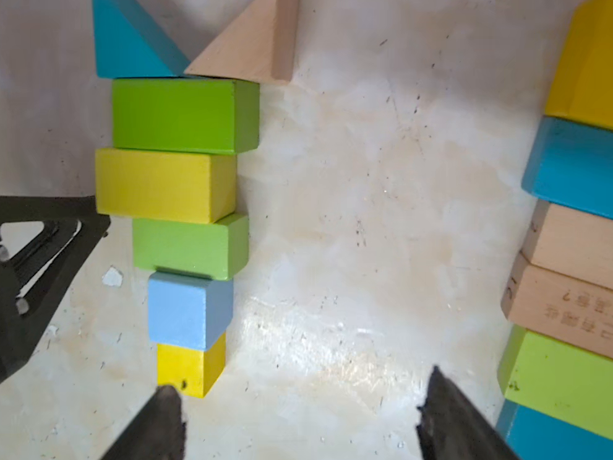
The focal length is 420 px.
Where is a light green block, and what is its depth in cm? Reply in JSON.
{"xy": [587, 390], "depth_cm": 16.5}
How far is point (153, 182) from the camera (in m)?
0.188
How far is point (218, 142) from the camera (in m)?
0.178
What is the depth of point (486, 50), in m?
0.176
